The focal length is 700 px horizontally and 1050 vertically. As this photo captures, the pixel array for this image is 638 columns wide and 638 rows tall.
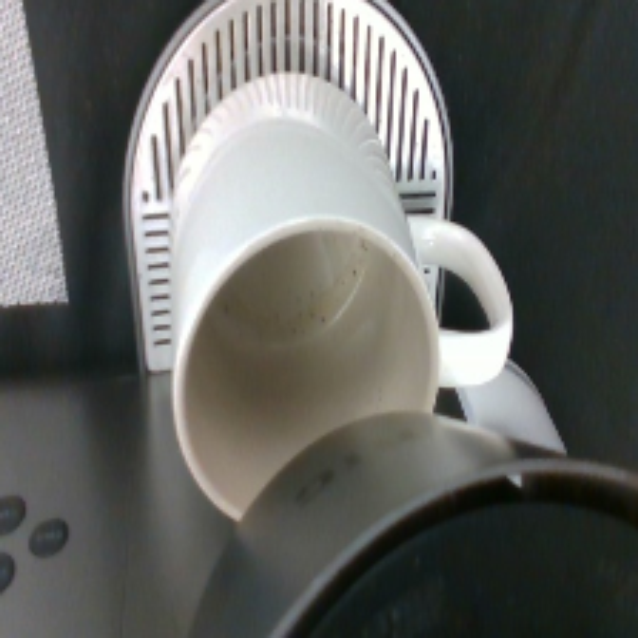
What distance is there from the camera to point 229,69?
29.0cm

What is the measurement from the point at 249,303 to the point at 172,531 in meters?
0.08

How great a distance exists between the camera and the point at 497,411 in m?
0.35

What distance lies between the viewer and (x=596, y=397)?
420mm

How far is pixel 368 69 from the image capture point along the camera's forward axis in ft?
0.99

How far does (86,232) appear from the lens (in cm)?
33.0

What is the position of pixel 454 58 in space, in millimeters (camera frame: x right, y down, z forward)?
(58, -82, 329)

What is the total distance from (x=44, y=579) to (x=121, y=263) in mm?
110

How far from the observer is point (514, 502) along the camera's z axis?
100mm

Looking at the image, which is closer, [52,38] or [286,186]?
[286,186]

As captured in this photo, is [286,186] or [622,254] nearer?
[286,186]

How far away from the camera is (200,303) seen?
227 mm

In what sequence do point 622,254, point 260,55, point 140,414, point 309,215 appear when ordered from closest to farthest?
point 309,215, point 260,55, point 140,414, point 622,254

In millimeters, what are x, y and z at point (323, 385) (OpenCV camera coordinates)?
(-3, 20, 318)

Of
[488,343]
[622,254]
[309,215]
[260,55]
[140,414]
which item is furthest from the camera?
[622,254]

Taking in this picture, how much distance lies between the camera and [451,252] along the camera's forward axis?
0.31m

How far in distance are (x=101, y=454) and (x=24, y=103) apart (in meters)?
0.11

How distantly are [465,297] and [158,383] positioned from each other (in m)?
0.16

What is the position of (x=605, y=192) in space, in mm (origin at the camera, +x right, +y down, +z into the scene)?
(144, -44, 369)

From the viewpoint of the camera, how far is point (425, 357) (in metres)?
0.26

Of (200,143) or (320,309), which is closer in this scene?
(200,143)

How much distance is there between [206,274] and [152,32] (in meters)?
0.11

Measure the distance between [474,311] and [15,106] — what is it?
0.23 m
